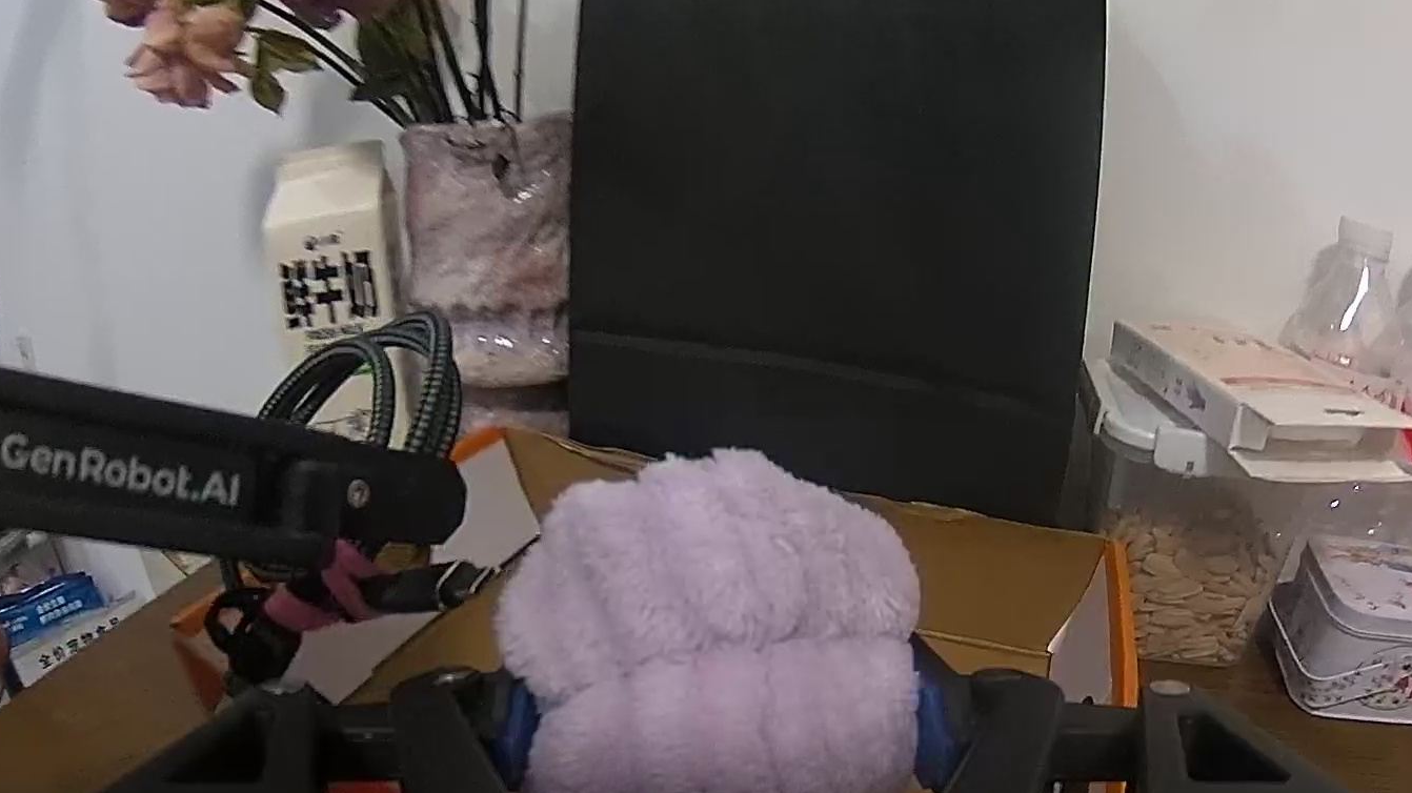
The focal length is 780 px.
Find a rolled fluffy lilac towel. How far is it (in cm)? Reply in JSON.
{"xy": [713, 621], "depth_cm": 9.9}
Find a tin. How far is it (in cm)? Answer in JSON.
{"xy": [1377, 631], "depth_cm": 25.5}
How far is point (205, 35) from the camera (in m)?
0.290
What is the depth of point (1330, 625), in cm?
27.2
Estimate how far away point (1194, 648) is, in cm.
31.9
